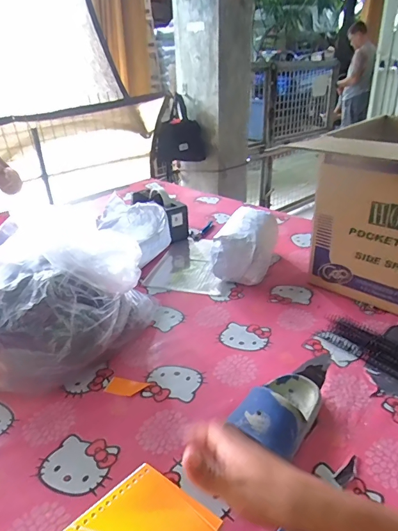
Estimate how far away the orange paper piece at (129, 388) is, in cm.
56.5
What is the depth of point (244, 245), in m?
0.805
